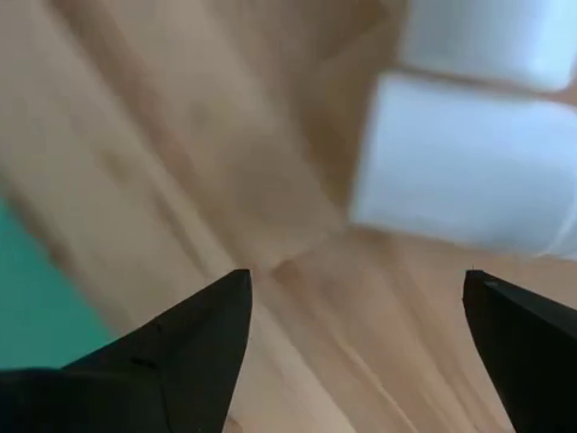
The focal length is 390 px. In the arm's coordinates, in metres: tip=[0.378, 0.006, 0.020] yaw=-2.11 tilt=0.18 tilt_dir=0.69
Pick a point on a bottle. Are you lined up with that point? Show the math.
Bottle: at (494, 172)
Spot straight below the gripper: (371, 245)
Gap right in the image ≈ 0.028 m
Gap up in the image ≈ 0.034 m
Image right, in the arm's axes = (cos(yaw), sin(yaw)) = (cos(-2.11), sin(-2.11)) = (-0.513, -0.858)
Image up, in the arm's axes = (-sin(yaw), cos(yaw)) = (0.858, -0.513)
Move = gap right · image right + gap up · image up = 0.028 · (-0.513, -0.858) + 0.034 · (0.858, -0.513) = (0.015, -0.041) m
Target = tip + move = (0.378, 0.006) + (0.015, -0.041) = (0.393, -0.035) m
Distance to move = √(0.015² + (-0.041)²) = 0.044 m
Lined up (within 0.02 m)? 0.044 ≥ 0.02, so no
